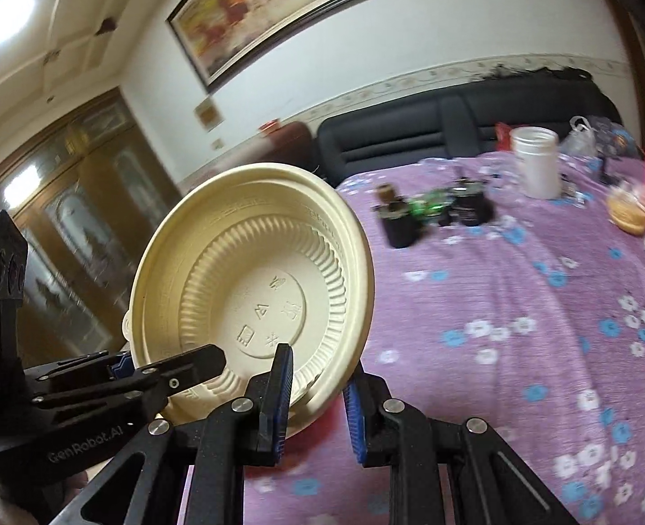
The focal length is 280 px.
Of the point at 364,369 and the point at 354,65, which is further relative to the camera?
the point at 354,65

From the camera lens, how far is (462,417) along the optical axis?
186 mm

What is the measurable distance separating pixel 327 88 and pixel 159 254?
184.4 cm

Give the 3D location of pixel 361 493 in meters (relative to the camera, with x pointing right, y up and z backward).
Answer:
(0.034, -0.186, -0.164)

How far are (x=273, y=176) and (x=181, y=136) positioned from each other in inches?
121.36

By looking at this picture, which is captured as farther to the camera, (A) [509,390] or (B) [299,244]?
(A) [509,390]

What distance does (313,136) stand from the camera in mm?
1868

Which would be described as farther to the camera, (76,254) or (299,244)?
(76,254)

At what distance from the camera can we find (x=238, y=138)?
2212mm

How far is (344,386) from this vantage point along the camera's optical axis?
0.09m

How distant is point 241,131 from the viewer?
7.040ft

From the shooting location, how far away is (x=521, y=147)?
1.065ft

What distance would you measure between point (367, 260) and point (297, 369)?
76mm

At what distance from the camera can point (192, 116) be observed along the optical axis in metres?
2.24

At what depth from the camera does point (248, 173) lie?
0.474 feet

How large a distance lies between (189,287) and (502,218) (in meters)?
0.40

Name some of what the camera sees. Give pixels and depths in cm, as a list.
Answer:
- white jar [535, 163]: 31.4 cm

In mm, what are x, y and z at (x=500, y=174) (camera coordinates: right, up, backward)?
(350, 177, -443)
